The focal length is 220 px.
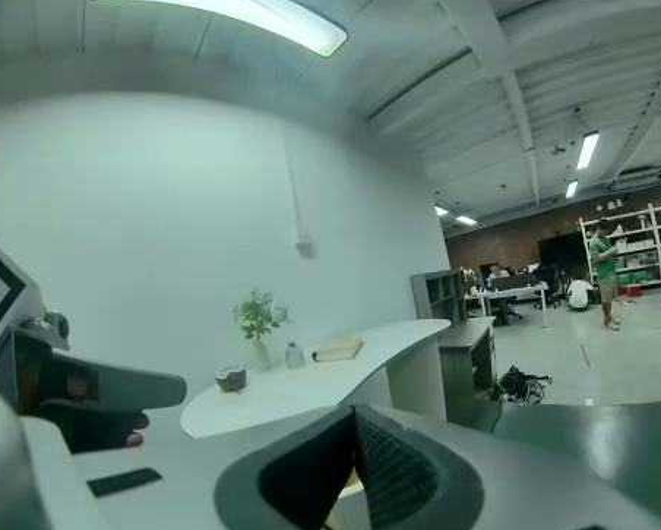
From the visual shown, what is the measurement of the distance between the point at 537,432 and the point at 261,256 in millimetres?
1785

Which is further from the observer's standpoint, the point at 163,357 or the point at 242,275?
the point at 242,275

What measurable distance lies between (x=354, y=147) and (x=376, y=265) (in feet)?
3.287

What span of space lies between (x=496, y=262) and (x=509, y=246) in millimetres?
497

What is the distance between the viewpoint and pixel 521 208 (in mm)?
4057

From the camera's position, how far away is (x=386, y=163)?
1.981 meters

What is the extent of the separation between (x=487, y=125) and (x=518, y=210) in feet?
10.774

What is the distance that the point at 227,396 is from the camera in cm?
58.3

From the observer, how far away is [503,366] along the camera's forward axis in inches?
77.98

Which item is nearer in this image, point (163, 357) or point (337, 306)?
point (163, 357)

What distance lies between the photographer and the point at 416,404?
874 millimetres

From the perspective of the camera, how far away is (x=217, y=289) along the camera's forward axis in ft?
2.921

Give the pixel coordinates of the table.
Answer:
[312,374]

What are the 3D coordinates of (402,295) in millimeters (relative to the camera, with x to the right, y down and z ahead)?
(570, 230, 1665)

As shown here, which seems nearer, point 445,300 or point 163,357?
point 163,357

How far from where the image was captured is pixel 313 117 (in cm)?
152.1

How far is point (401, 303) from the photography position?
5.326ft

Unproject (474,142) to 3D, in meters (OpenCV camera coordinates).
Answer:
(1.798, -1.650, 2.379)
